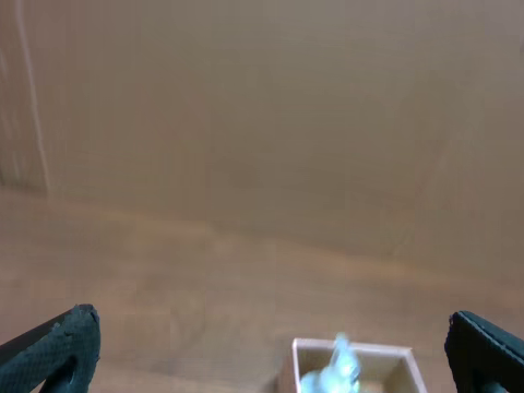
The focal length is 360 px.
**Question:** Tell me if the bottle near x=335, y=369 is further right than the fingers.
**Answer:** Yes

**Question:** how far forward must the claw go to be level with the bottle near x=335, y=369
**Answer:** 22.9cm

**Question:** What vertical correction in the tool frame aligns the tool tip with the bottle near x=335, y=369?
**Answer:** Down 31.2cm

